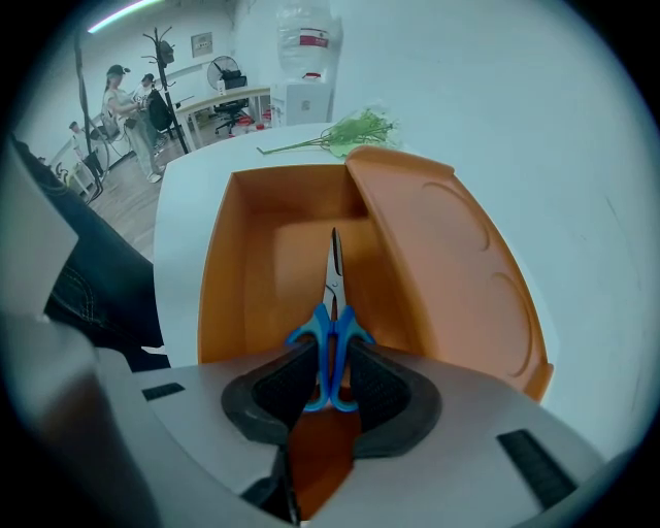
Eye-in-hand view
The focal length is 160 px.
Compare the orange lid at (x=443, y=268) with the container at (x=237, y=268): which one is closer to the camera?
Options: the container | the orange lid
the orange lid
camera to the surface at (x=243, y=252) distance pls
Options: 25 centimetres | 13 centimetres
13 centimetres
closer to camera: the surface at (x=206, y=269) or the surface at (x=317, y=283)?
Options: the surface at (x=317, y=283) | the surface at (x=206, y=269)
the surface at (x=206, y=269)
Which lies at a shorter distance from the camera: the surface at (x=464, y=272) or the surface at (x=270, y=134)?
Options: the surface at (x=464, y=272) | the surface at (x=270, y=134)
the surface at (x=464, y=272)
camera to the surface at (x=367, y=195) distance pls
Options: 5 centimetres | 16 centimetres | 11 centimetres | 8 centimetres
11 centimetres
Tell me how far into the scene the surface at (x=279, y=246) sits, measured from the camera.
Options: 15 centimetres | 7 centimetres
15 centimetres
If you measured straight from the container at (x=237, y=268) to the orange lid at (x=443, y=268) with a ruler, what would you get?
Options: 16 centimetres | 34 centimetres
16 centimetres
